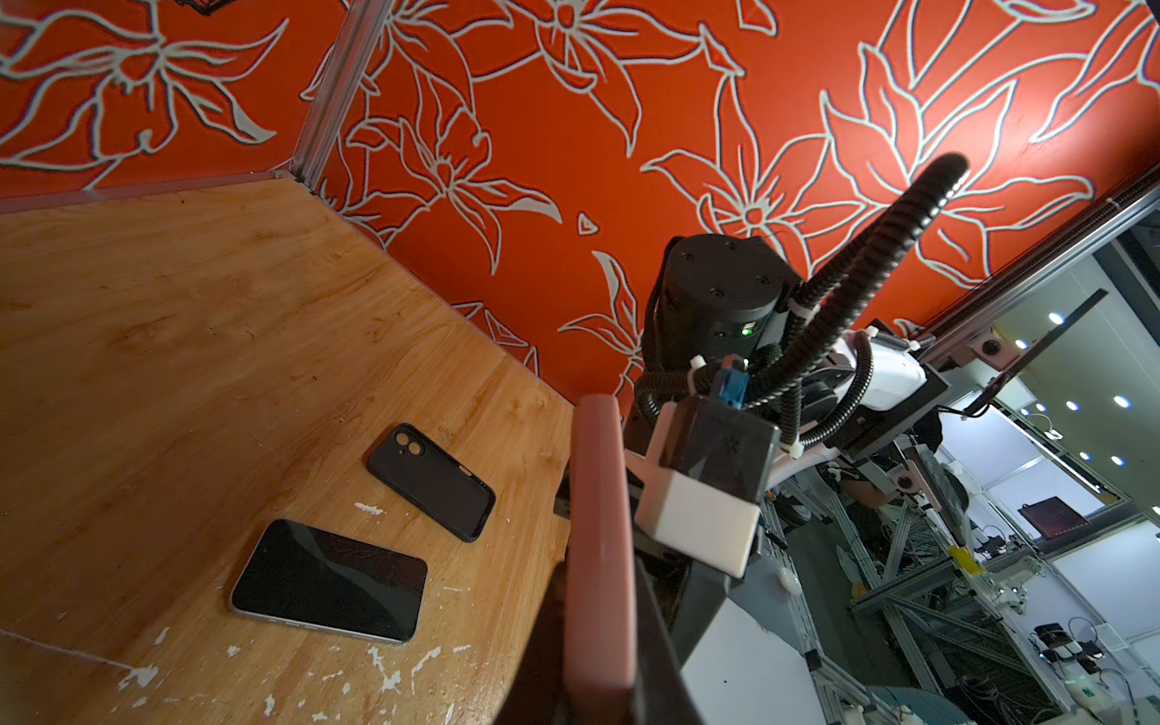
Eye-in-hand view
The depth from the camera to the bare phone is 35.3 centimetres.
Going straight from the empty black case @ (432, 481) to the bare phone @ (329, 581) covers 14.4 centimetres.
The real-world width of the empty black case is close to 7.4 centimetres.
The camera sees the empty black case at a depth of 48.5 centimetres.
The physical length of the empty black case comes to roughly 15.6 centimetres.
